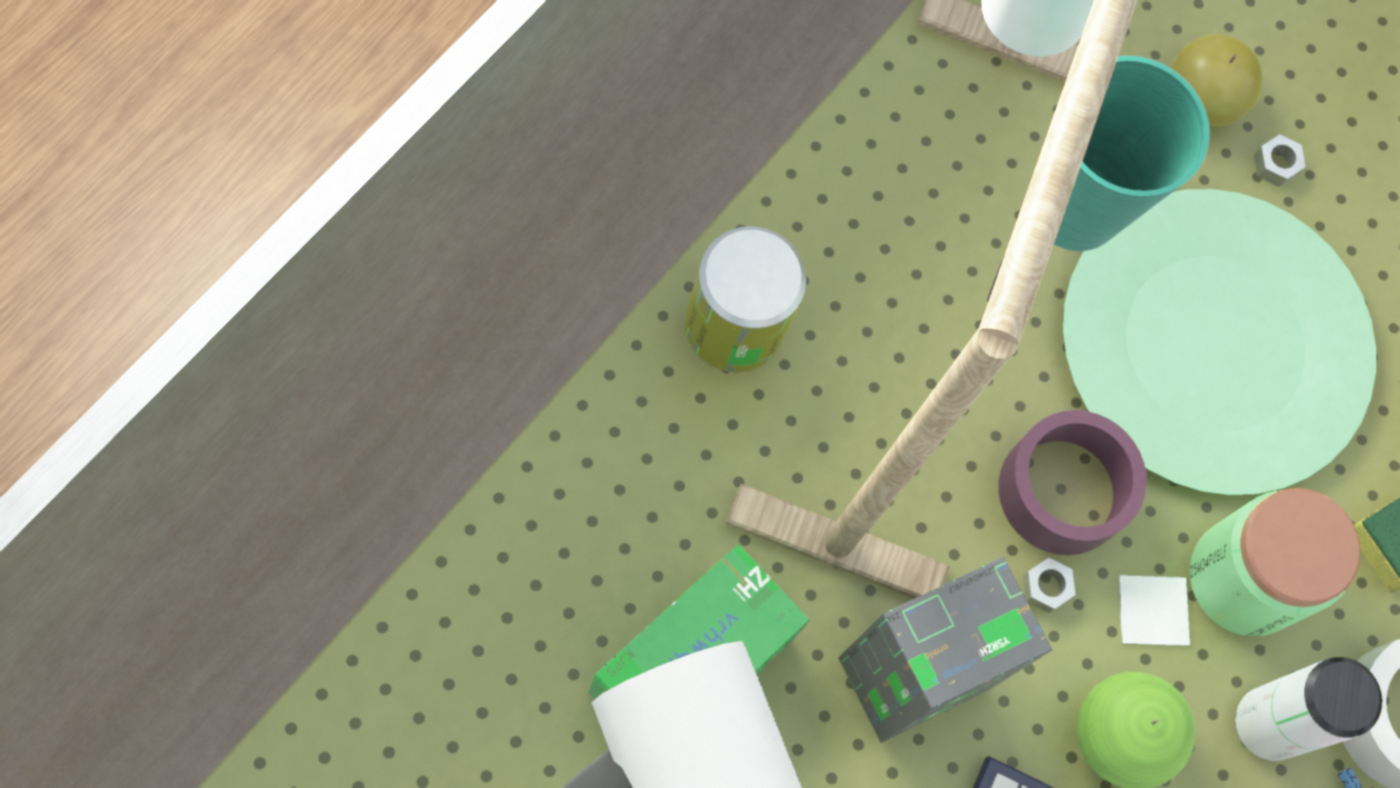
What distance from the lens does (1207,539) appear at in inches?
56.94

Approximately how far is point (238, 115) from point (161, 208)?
15.1cm

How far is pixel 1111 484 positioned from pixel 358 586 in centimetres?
76.4

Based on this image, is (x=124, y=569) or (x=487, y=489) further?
(x=487, y=489)

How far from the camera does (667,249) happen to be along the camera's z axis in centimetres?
204.8

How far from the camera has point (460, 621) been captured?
4.607 feet

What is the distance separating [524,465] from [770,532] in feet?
0.596

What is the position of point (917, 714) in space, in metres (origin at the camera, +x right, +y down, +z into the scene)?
(0.139, 0.204, 1.290)

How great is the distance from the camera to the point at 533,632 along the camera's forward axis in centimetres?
140.8

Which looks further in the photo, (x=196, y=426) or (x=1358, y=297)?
(x=1358, y=297)

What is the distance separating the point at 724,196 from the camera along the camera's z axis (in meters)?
2.113

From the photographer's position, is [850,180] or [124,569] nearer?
[124,569]

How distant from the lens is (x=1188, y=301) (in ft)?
5.022

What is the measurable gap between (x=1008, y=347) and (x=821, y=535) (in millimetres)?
459

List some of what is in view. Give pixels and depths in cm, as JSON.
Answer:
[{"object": "can", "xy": [744, 299], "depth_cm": 137.9}]

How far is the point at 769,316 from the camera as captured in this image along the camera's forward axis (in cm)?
137.7

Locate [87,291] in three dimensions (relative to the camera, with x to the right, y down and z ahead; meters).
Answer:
(-0.723, -0.121, 2.387)

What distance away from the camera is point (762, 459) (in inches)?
57.57
